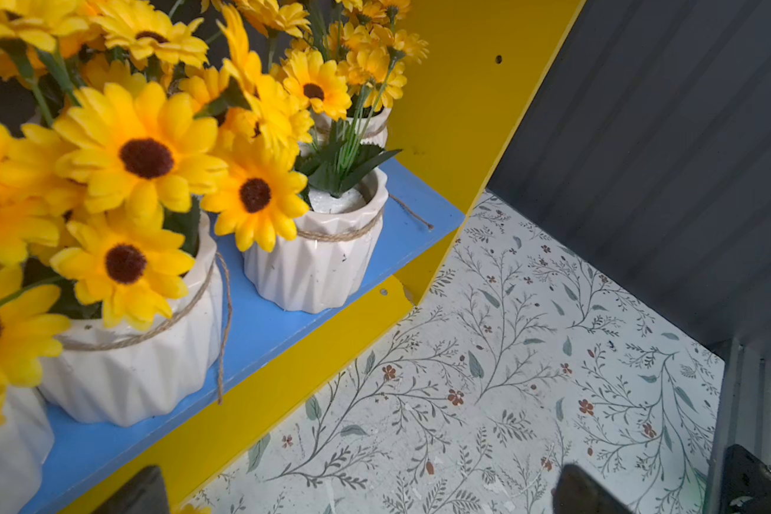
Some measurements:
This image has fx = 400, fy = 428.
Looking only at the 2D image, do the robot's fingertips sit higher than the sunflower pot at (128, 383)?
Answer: No
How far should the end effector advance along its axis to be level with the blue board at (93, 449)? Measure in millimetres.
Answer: Approximately 67mm
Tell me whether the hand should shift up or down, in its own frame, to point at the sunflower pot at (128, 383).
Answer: Down
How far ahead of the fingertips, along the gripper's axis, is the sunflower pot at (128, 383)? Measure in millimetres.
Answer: Approximately 67mm
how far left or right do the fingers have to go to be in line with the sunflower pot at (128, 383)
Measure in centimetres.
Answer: Left: 9.9cm
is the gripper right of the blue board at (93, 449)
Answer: Yes
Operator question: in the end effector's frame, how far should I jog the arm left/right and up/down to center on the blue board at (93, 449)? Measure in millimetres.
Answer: Left: 125mm / down: 72mm
